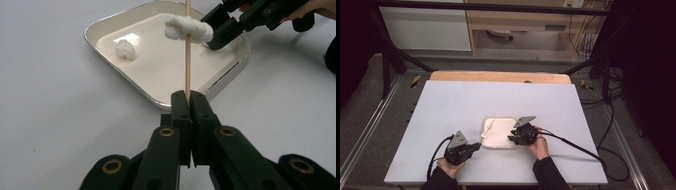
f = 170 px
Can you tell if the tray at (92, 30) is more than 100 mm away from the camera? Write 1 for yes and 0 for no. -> 1
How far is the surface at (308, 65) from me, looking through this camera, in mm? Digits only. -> 224
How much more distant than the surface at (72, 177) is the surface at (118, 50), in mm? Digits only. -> 64
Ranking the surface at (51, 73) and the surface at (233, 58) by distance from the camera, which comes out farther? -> surface at (233, 58)
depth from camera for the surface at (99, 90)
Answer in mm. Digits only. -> 161
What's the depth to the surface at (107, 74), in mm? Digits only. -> 175
